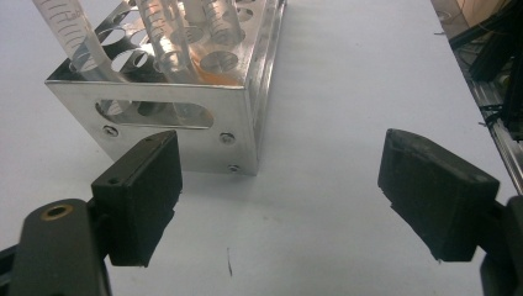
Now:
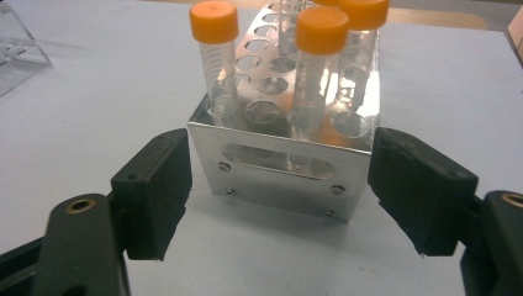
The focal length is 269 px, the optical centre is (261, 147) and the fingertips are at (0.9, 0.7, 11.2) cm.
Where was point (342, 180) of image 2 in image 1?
[225, 125]
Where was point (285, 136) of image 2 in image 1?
[150, 81]
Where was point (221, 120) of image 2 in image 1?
[82, 73]
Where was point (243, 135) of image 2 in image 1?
[106, 86]
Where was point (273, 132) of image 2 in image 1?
[138, 79]
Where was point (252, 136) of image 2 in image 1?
[115, 86]
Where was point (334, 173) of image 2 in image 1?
[214, 117]
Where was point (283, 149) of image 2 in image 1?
[151, 97]
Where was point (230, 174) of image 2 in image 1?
[119, 138]
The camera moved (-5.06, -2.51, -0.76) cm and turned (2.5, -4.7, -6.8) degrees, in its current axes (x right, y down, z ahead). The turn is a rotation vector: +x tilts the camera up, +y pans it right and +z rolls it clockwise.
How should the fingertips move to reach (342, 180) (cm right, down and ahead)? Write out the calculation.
Same point in image 1: (225, 125)
Lens distortion: small
Corrected for the turn = (225, 125) rotated by (-2.5, 4.7, 6.8) degrees = (249, 134)
Disparity in x = 249 - 342 = -93 px
Pixels from centre = 249 - 261 = -12 px
Depth = (focal length * move right - pixels from centre * move ahead) / disparity = (269 * (-5.06) - (-12) * (-0.76)) / (-93) = (-1361.14 - 9.12) / (-93) = -1370.26 / (-93) = 14.7 cm
Right of the camera = (x - centre x) * depth / focal length = (342 - 261) * 14.7 / 269 = 4.4 cm
Down from the camera = (y - centre y) * depth / focal length = (180 - 147) * 14.7 / 269 = 1.8 cm
From the fingertips = (right, down, depth) - fingertips = (4.4, 1.8, 14.7) - (0.9, 0.7, 11.2) = (3.5, 1.1, 3.5) cm
Between the fingers? no
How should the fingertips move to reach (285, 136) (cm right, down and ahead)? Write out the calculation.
Same point in image 1: (150, 81)
Lens distortion: small
Corrected for the turn = (150, 81) rotated by (-2.5, 4.7, 6.8) degrees = (183, 84)
Disparity in x = 183 - 285 = -102 px
Pixels from centre = 183 - 261 = -78 px
Depth = (focal length * move right - pixels from centre * move ahead) / disparity = (269 * (-5.06) - (-78) * (-0.76)) / (-102) = (-1361.14 - 59.28) / (-102) = -1420.42 / (-102) = 13.9 cm
Right of the camera = (x - centre x) * depth / focal length = (285 - 261) * 13.9 / 269 = 1.2 cm
Down from the camera = (y - centre y) * depth / focal length = (136 - 147) * 13.9 / 269 = -0.6 cm
From the fingertips = (right, down, depth) - fingertips = (1.2, -0.6, 13.9) - (0.9, 0.7, 11.2) = (0.3, -1.3, 2.7) cm
Between the fingers? no
